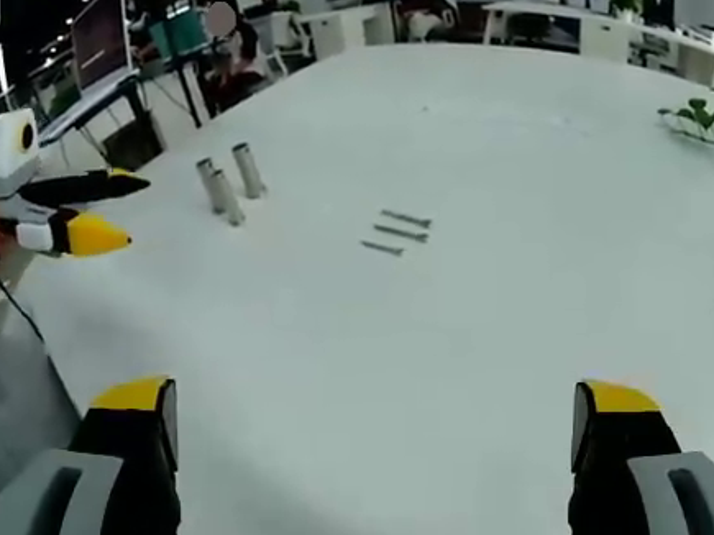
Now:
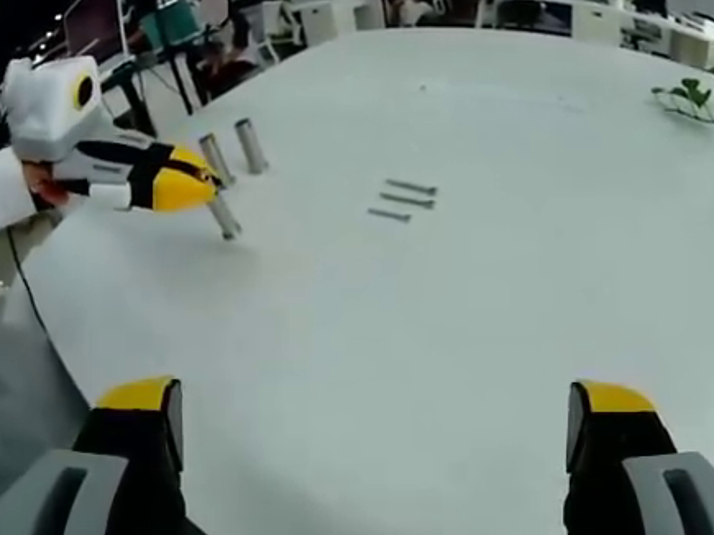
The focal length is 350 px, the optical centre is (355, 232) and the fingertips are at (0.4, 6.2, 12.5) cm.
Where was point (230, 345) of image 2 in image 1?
[224, 371]
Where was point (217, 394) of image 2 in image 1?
[217, 410]
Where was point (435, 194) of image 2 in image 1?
[430, 227]
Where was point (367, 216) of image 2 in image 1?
[360, 249]
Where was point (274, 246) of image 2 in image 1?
[268, 276]
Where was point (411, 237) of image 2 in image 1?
[405, 268]
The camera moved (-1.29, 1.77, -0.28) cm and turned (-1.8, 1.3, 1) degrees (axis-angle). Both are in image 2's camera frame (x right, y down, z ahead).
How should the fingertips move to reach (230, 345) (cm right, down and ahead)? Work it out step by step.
Same point in image 1: (224, 371)
Lens distortion: too large to triangulate
Depth by eye: about 22.3 cm
Right of the camera: about -8.7 cm
Down from the camera: about 7.8 cm
From the fingertips = (right, down, depth) - fingertips = (-8.7, 7.8, 22.3) - (0.4, 6.2, 12.5) = (-9.1, 1.6, 9.8) cm
If I closed now, would that point be between the fingertips? no
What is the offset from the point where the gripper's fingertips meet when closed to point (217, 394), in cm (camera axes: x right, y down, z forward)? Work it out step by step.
Same point in image 1: (217, 410)
Lens distortion: too large to triangulate
Depth by eye: about 19.5 cm
Right of the camera: about -8.9 cm
Down from the camera: about 10.4 cm
From the fingertips = (right, down, depth) - fingertips = (-8.9, 10.4, 19.5) - (0.4, 6.2, 12.5) = (-9.3, 4.2, 7.0) cm
If I closed now, would that point be between the fingertips? no
